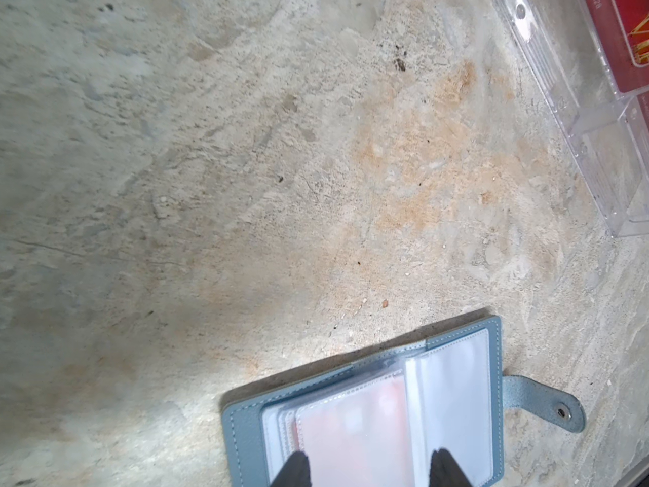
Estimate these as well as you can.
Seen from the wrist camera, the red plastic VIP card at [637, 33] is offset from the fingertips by 0.155m to the right.
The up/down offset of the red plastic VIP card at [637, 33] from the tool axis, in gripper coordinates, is 0.115m up.
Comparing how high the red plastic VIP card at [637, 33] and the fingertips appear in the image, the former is higher.
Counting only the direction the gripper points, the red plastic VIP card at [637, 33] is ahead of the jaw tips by 0.165m.
